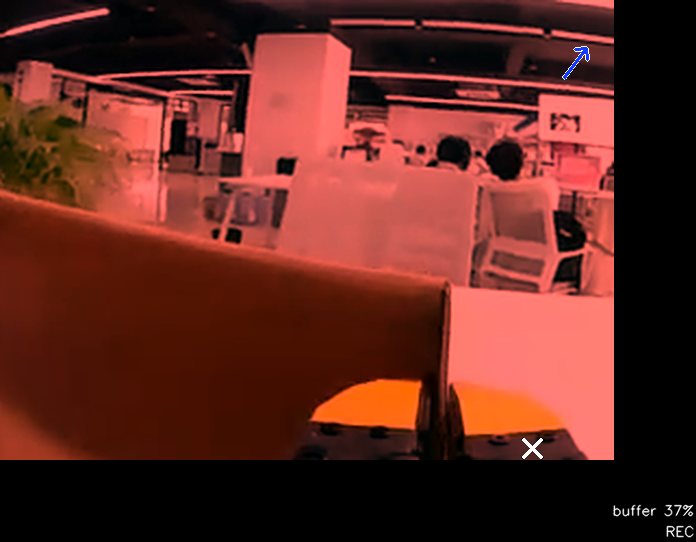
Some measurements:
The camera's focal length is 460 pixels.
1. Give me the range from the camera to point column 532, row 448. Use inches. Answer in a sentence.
Point column 532, row 448 sits about 3.0 in away.
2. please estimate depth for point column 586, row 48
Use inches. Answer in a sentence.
That's 161.5 in.
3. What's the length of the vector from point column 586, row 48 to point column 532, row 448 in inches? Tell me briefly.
roughly 214.1 in
